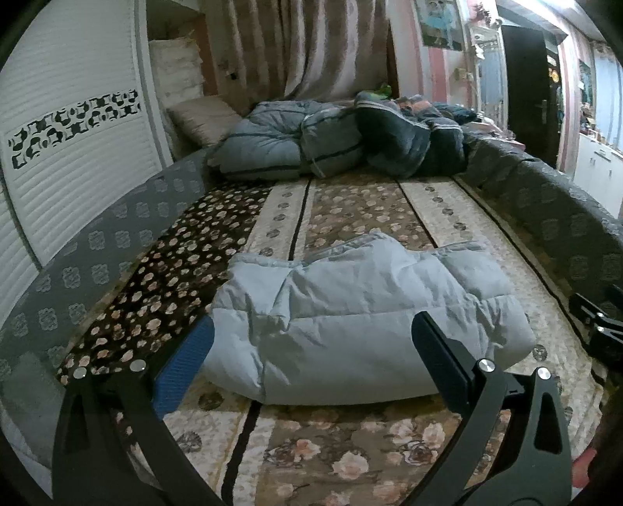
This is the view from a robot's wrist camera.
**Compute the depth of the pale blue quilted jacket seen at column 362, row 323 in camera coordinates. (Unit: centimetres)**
The distance between the lens and the pale blue quilted jacket seen at column 362, row 323 is 29.8 cm.

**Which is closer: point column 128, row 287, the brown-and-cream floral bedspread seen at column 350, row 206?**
Between point column 128, row 287 and the brown-and-cream floral bedspread seen at column 350, row 206, the one more in the foreground is point column 128, row 287.

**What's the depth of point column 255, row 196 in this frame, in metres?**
The estimated depth of point column 255, row 196 from the camera is 1.112 m.

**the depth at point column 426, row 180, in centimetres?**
The range from the camera to point column 426, row 180 is 103.9 cm.

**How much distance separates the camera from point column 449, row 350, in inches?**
Point column 449, row 350 lies at roughly 3.1 in from the camera.

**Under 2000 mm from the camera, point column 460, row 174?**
Yes

